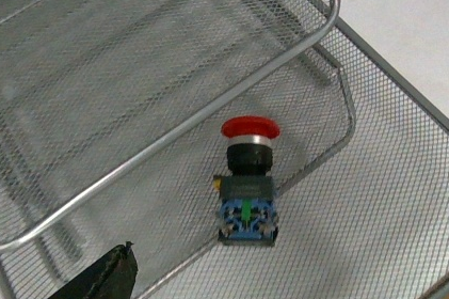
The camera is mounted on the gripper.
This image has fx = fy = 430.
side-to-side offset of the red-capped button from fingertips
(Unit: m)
0.019 m to the left

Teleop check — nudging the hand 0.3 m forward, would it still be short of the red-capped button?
No

